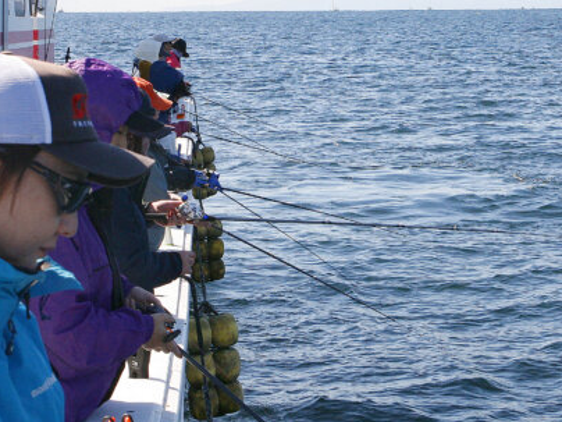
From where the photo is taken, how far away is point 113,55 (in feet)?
195

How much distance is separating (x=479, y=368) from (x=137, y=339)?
7517 millimetres

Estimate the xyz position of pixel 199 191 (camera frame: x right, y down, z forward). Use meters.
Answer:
(-0.67, -0.16, 10.40)

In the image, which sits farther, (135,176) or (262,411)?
(262,411)

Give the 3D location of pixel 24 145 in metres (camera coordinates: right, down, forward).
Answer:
(-0.44, -0.11, 2.18)

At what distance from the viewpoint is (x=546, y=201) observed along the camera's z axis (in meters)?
19.8

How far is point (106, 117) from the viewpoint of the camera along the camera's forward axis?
16.3ft

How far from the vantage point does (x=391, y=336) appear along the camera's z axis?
41.2ft

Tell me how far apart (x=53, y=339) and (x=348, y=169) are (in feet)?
61.8

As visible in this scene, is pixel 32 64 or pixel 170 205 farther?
pixel 170 205

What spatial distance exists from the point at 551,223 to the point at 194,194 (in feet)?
26.4

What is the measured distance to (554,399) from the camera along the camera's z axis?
10656 mm

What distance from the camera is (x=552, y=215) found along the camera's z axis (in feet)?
61.1

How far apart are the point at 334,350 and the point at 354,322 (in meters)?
1.04

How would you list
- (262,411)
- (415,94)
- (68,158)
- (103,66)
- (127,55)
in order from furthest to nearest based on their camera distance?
(127,55)
(415,94)
(262,411)
(103,66)
(68,158)

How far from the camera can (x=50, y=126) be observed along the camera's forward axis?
2.20 metres

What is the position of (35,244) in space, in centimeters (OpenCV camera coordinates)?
(-43, 6, 223)

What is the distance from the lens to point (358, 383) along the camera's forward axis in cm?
1105

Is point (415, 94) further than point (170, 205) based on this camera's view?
Yes

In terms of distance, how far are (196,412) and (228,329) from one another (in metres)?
0.59

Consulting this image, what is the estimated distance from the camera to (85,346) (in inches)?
170

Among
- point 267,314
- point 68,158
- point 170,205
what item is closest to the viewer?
point 68,158

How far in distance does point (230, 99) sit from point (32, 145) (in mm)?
38062
